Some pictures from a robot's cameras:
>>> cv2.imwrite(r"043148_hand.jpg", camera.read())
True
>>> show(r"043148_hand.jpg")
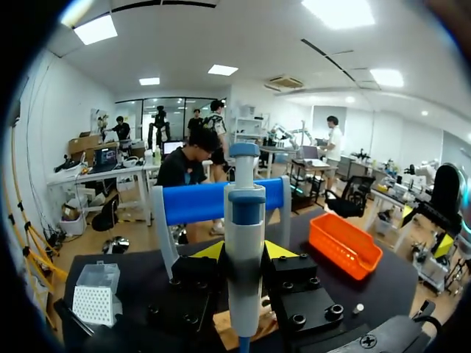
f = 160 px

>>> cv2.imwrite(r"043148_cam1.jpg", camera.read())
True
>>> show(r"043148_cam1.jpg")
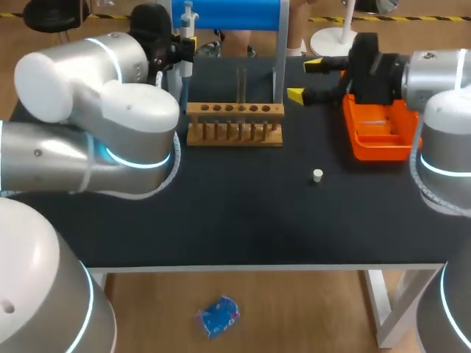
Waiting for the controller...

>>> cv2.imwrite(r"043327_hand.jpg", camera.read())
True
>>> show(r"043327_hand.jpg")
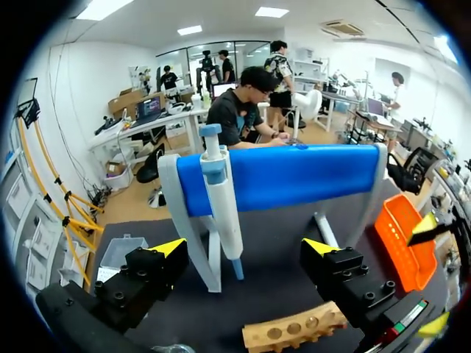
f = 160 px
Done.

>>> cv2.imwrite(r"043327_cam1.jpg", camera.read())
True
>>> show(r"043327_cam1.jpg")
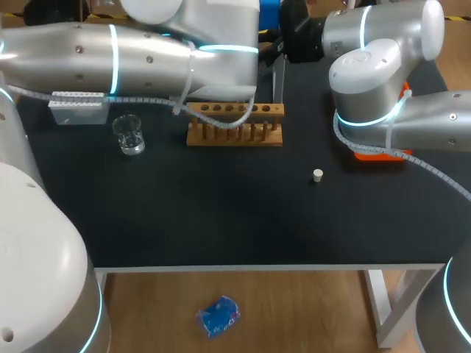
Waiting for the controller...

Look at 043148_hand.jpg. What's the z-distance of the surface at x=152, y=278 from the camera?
0.32 m
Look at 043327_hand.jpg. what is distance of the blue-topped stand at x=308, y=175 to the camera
0.16 m
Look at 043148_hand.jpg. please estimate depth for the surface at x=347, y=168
4.19 m
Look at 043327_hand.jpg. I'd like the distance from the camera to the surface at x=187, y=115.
1.38 m
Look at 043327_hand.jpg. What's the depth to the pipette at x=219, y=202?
0.13 m
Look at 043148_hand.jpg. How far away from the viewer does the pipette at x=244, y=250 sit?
0.08 m
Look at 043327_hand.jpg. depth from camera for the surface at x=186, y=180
0.16 m
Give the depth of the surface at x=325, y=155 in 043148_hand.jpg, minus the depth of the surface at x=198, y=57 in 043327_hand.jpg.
-1.20 m
